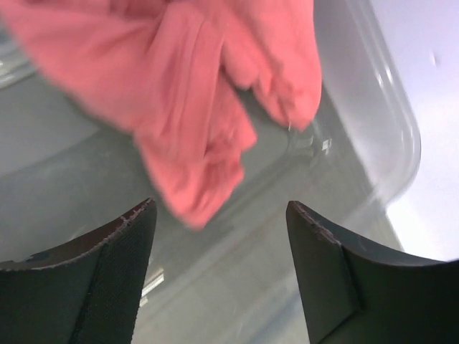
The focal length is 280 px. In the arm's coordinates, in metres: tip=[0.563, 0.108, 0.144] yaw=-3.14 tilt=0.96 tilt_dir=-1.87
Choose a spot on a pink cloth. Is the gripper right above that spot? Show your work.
Pink cloth: pixel (153, 66)
Spot straight below the gripper: (179, 197)
Offset right in the picture ~ -0.028 m
Offset up in the picture ~ 0.092 m
Picture right, in the arm's axes = (cos(yaw), sin(yaw)) = (cos(-3.14), sin(-3.14)) = (-1.000, -0.002)
Picture up, in the arm's axes = (-sin(yaw), cos(yaw)) = (0.002, -1.000)
Move = offset right * picture right + offset up * picture up = -0.028 * (-1.000, -0.002) + 0.092 * (0.002, -1.000) = (0.028, -0.092) m
Target = tip + move = (0.563, 0.108) + (0.028, -0.092) = (0.591, 0.016) m
Length of the move = sqrt(0.028**2 + (-0.092)**2) = 0.096 m
Lined up (within 0.02 m)? 0.096 >= 0.02, so no
